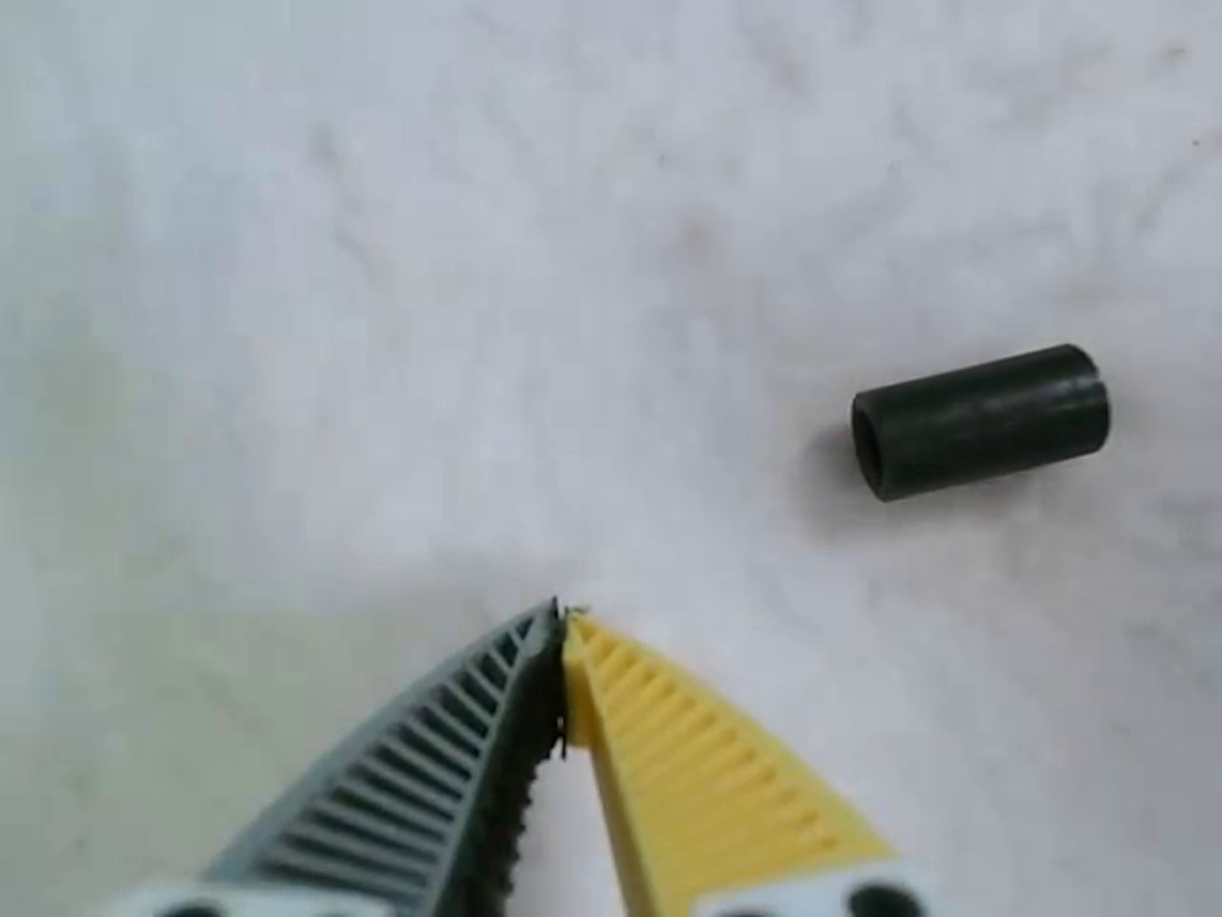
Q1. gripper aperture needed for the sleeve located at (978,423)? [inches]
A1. 0.7 in, roughly.

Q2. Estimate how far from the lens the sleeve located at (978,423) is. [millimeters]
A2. 131 mm, roughly.

